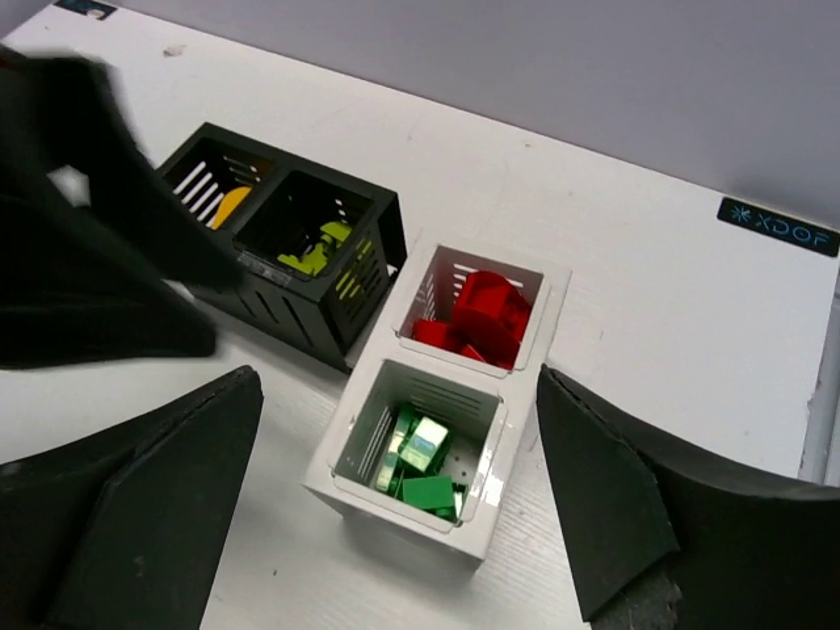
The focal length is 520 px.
Horizontally in the image, is the black box at (319, 314) on the left or the right of the white basket at (479, 399)? Return JSON.

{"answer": "left"}

Should the small dark tag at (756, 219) go left or right if it is to be horizontally centred in this photo? Return JSON.

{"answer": "left"}

Suppose the small dark tag doesn't move. Would the white basket at (479, 399) have to travel farther from the camera or closer to the camera to reach it? Return JSON.

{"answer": "farther"}

Can you tell me if the white basket at (479, 399) is narrow enough for a gripper that opens to 0.05 meters? Return JSON.

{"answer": false}

To head to the small dark tag, should the white basket at (479, 399) move down or up in the image? Return JSON.

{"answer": "up"}

